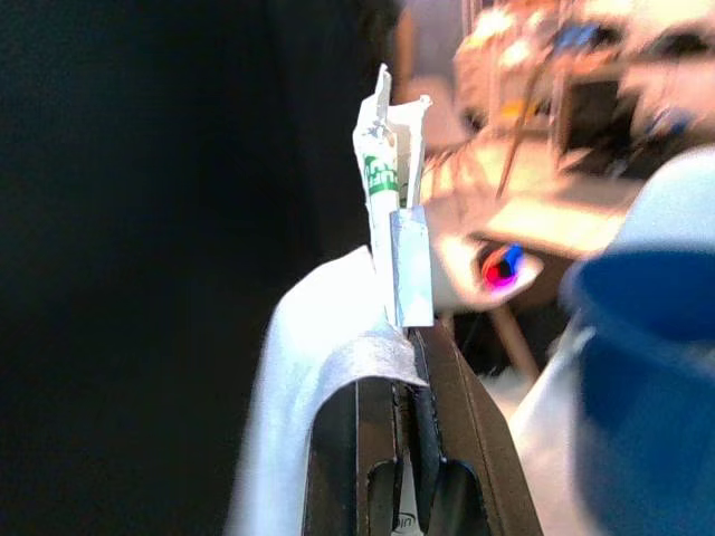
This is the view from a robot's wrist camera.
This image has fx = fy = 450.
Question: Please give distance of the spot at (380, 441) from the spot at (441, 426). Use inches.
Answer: Straight line: 0.4 in.

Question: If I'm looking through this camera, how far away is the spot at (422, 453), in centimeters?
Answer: I'd estimate 6.9 cm.

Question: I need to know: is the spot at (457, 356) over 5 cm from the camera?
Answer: yes

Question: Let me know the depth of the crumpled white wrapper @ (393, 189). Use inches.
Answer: I'd say 4.8 in.

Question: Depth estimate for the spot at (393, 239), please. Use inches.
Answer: Maybe 4.2 in.

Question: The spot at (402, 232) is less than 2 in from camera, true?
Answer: no

